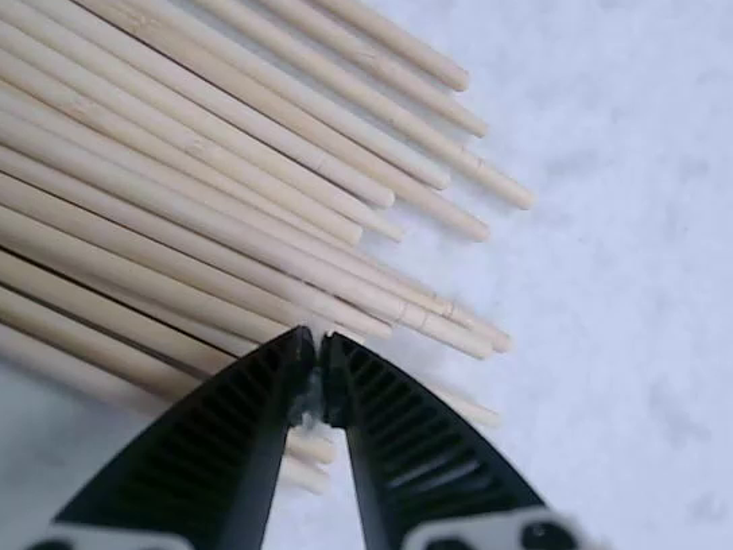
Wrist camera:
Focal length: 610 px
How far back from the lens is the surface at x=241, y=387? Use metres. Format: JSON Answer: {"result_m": 0.114}
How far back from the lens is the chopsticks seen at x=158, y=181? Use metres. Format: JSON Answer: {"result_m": 0.143}
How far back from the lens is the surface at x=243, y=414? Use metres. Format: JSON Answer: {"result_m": 0.107}
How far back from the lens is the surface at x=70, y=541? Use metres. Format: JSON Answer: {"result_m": 0.077}
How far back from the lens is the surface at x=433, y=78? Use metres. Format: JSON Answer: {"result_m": 0.175}
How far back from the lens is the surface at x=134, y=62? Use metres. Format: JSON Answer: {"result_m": 0.145}
